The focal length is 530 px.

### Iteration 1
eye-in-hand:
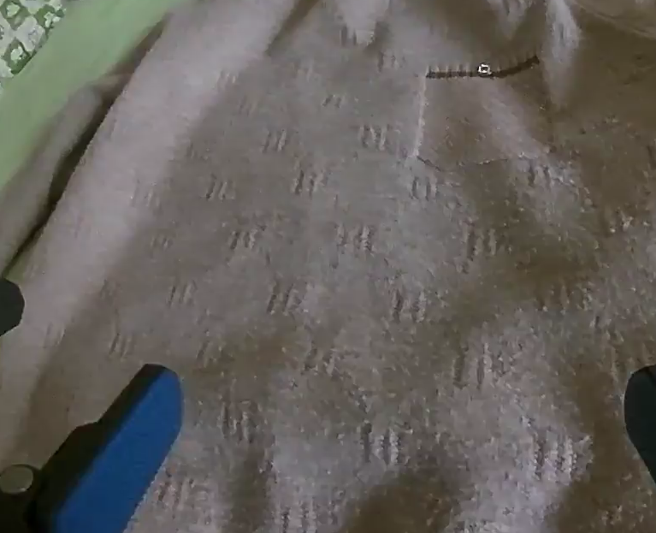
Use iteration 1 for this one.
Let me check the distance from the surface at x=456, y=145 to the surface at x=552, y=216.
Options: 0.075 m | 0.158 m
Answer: 0.075 m
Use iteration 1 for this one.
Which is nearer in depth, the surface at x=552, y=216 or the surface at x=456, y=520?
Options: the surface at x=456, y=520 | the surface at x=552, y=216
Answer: the surface at x=456, y=520

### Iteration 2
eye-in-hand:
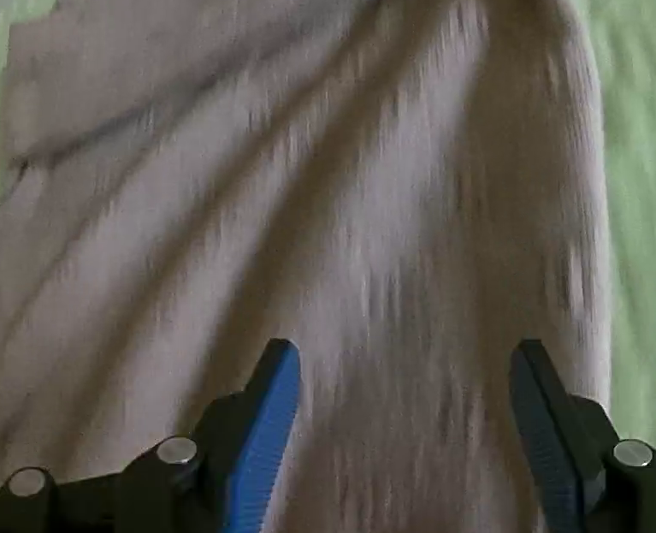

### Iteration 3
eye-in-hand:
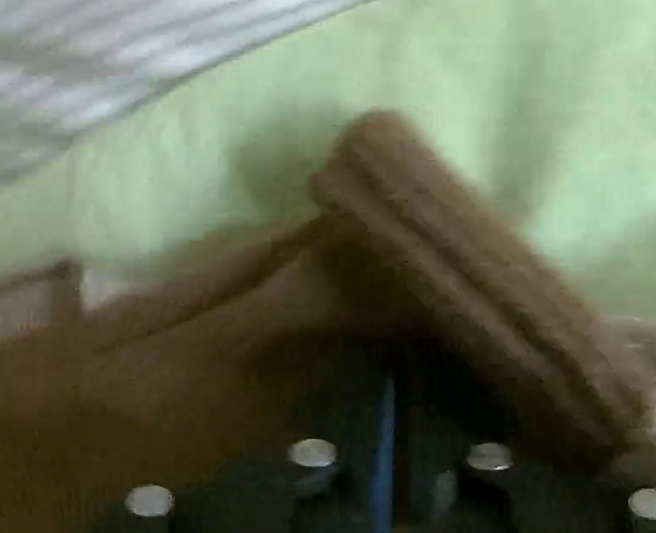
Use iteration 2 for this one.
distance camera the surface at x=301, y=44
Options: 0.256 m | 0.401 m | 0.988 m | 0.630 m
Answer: 0.256 m
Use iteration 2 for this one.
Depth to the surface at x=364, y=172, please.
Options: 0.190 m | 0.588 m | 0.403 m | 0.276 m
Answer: 0.190 m
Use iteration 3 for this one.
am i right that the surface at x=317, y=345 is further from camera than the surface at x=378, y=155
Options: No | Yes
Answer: Yes
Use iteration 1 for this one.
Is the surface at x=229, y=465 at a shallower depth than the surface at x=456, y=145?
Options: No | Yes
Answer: Yes
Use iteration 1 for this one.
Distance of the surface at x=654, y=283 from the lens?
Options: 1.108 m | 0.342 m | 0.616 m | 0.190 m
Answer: 0.190 m
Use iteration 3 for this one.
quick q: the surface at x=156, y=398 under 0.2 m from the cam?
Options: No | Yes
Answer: Yes
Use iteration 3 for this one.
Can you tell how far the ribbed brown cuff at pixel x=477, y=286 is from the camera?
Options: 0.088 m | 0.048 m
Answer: 0.088 m
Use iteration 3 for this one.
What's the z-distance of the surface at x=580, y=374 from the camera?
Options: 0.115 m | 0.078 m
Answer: 0.078 m
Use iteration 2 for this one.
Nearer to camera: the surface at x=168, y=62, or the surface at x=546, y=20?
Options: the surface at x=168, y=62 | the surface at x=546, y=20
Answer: the surface at x=546, y=20
